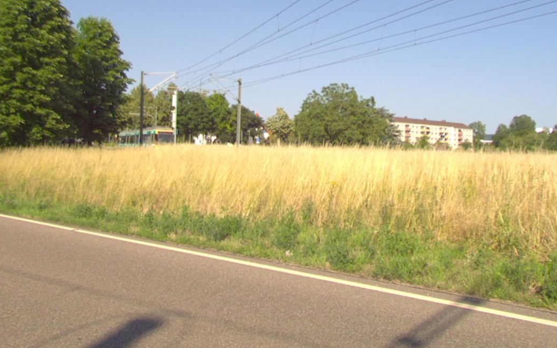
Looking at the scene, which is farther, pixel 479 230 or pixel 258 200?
pixel 258 200

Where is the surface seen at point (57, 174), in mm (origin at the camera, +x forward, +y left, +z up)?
(14908, 6307, -18)

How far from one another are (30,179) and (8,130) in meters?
14.8

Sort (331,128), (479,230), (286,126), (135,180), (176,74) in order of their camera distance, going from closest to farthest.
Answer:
(479,230) < (135,180) < (176,74) < (286,126) < (331,128)

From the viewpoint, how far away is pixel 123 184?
12917 millimetres

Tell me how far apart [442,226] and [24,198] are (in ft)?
37.6

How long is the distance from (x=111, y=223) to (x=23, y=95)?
73.1ft

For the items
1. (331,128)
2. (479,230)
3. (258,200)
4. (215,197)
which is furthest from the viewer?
(331,128)

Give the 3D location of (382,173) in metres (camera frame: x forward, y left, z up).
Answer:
(9.99, -1.92, 0.02)

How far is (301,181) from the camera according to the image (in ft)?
30.7

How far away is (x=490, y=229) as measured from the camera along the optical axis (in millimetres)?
6900

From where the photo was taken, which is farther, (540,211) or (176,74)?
(176,74)

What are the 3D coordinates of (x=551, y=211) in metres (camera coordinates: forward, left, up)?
(6.88, -3.42, -0.45)

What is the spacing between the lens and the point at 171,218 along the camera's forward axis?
926cm

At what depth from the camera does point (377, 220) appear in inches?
316

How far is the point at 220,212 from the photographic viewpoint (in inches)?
388

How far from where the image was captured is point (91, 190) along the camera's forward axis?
1353 centimetres

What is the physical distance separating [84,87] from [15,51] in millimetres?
7548

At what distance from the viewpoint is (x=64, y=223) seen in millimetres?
10059

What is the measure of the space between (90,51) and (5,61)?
6.84 metres

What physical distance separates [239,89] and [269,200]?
3843 centimetres

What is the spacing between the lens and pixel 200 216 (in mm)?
9993

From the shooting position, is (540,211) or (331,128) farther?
(331,128)
